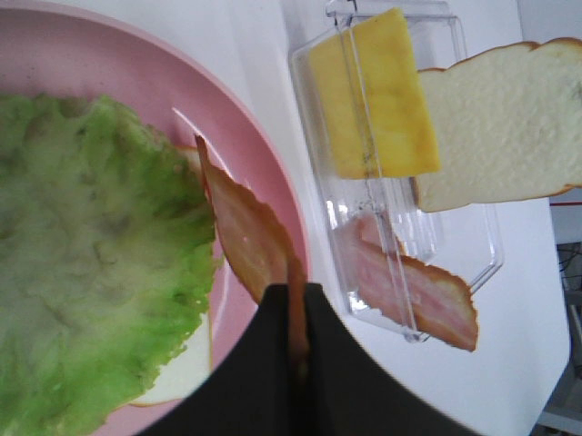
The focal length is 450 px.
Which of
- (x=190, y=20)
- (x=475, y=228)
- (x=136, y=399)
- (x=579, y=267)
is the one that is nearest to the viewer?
(x=136, y=399)

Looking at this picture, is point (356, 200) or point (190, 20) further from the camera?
point (356, 200)

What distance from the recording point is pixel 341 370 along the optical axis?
77 millimetres

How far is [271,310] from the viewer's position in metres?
0.10

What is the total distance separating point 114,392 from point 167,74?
0.12 metres

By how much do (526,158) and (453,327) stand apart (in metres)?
0.13

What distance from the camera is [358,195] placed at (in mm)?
260

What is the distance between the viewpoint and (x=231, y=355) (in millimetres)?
83

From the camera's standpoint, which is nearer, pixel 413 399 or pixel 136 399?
pixel 413 399

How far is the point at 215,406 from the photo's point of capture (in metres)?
0.07

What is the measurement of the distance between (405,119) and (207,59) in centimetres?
10.5

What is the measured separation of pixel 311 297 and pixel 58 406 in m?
0.10

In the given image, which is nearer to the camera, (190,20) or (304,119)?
(190,20)

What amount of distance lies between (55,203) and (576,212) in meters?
1.57

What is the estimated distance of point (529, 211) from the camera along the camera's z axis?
0.53 meters

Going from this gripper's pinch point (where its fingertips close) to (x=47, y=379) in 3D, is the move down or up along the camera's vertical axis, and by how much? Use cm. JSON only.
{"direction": "down", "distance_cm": 2.7}

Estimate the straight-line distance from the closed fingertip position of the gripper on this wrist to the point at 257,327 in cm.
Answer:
2.9

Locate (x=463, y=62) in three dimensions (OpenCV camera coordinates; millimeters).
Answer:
(114, -90, 297)

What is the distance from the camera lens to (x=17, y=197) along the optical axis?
0.469 feet

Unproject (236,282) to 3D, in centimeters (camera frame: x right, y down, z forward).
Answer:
(-2.6, 4.2, 22.4)

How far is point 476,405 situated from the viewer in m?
0.41

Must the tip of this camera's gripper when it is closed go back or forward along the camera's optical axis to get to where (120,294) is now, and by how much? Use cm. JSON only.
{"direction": "forward", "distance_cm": 4.3}

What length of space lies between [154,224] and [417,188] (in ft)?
0.75

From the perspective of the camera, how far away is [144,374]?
0.17 m

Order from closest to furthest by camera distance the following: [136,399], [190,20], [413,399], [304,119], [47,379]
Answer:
1. [413,399]
2. [47,379]
3. [136,399]
4. [190,20]
5. [304,119]

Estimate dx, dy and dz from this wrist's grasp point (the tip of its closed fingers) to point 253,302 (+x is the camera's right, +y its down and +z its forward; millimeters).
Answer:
(-18, 22, 107)

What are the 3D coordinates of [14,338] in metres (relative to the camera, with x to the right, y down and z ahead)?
(-0.086, 0.044, 0.141)
